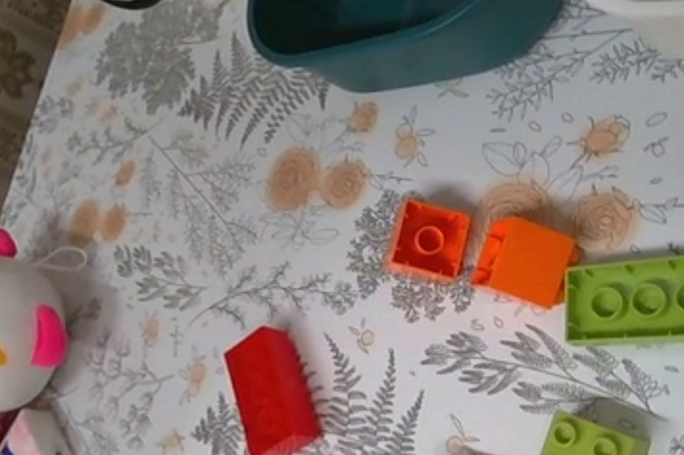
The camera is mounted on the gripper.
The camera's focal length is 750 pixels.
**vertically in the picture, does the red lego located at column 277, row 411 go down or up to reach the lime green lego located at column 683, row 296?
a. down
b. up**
b.

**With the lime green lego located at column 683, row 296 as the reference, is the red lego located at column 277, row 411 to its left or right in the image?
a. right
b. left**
b.

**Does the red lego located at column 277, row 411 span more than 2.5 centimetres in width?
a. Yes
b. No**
a.

